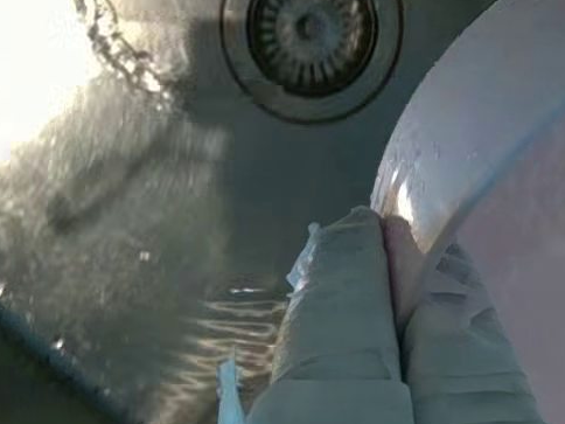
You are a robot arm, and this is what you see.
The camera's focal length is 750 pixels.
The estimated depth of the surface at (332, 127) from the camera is 51.8 centimetres.
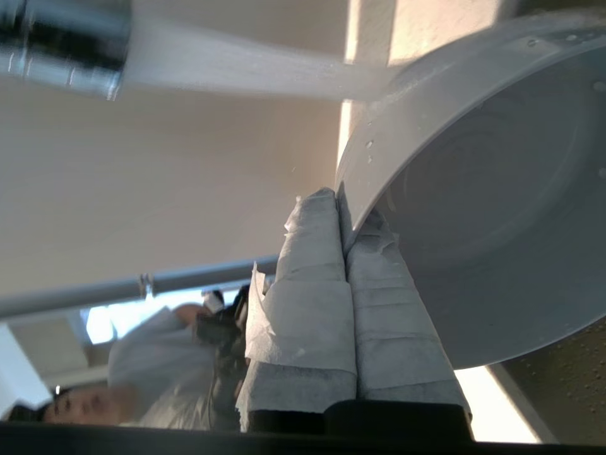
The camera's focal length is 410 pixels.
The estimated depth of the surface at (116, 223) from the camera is 50.8 centimetres.
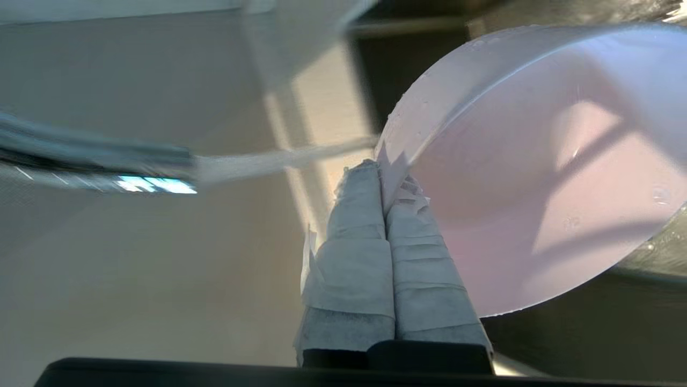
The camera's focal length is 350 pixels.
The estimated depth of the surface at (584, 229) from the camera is 17.6 centimetres.
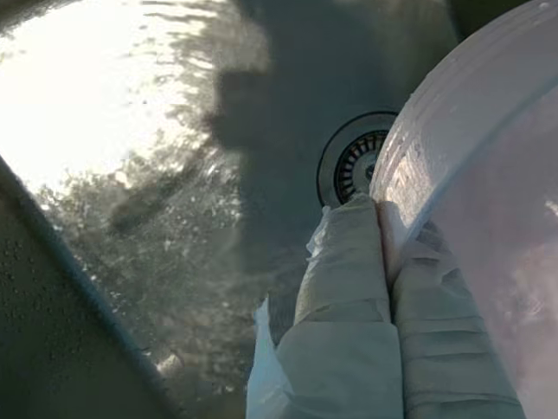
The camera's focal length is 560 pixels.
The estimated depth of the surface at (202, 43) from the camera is 47.0 centimetres.
